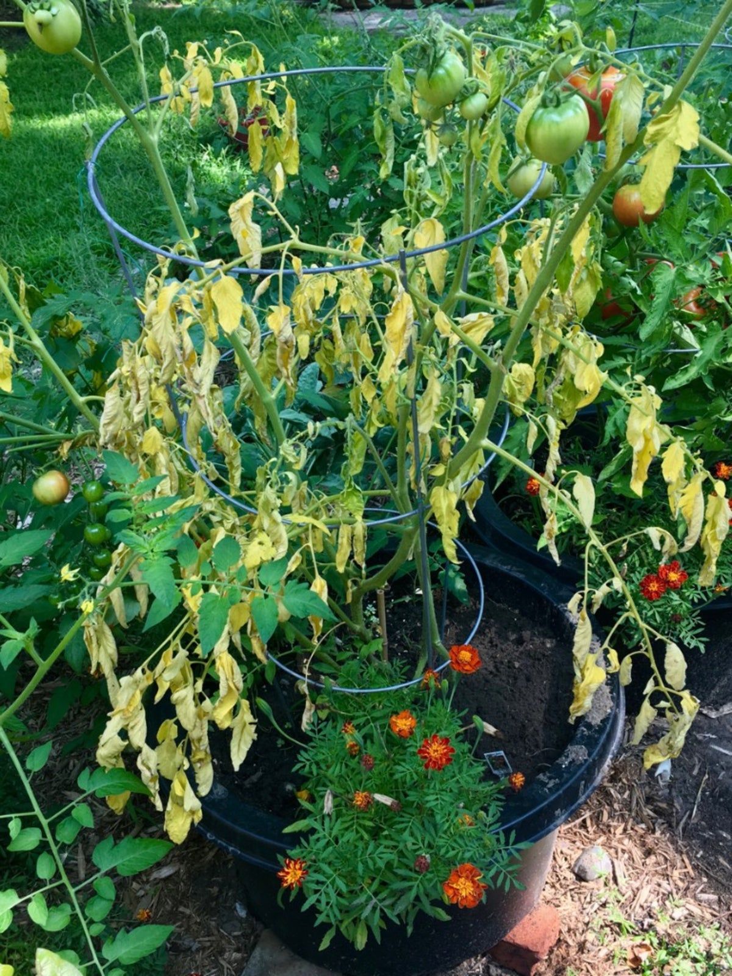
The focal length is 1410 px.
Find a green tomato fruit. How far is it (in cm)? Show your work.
Position in the image: (557, 130)
Edges: (535, 155), (583, 102)
Span in pixels = sqrt((583 - 535)^2 + (155 - 102)^2) = 72 px
Actual span: about 5.2 cm
Distance = focal length * actual span / span in pixels = 1410 * 5.2 / 72 = 101.8 cm
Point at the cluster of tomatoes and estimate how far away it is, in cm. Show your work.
Position in the image: (97, 513)
Edges: (52, 471), (111, 560)
Span in pixels = sqrt((111 - 52)^2 + (560 - 471)^2) = 107 px
Actual span: about 11.0 cm
Distance = focal length * actual span / span in pixels = 1410 * 11.0 / 107 = 145.0 cm
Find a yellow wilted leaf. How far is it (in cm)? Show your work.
Position in the image: (666, 151)
Edges: (645, 209), (685, 102)
Span in pixels = sqrt((685 - 645)^2 + (209 - 102)^2) = 114 px
Actual span: about 7.9 cm
Distance = focal length * actual span / span in pixels = 1410 * 7.9 / 114 = 97.7 cm
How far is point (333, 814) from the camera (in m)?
1.36
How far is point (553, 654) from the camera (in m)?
1.60
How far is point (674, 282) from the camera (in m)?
1.60
